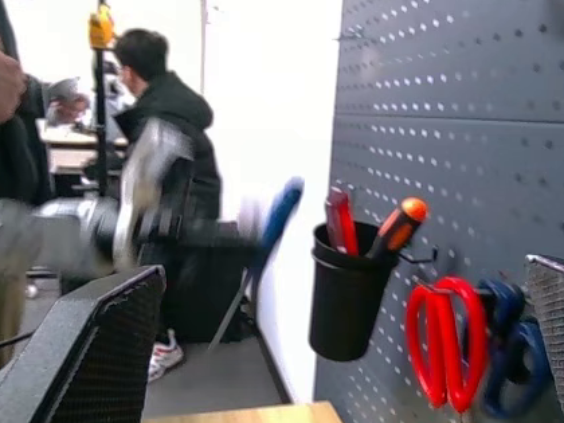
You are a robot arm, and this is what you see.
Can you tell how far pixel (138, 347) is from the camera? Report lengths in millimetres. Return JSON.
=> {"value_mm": 88}
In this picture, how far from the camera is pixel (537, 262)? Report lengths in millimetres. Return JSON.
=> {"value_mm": 101}
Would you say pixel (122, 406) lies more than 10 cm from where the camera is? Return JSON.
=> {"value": false}
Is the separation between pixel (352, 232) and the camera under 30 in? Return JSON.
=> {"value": true}
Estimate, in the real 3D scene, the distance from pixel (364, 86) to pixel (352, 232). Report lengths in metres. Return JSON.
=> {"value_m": 0.268}
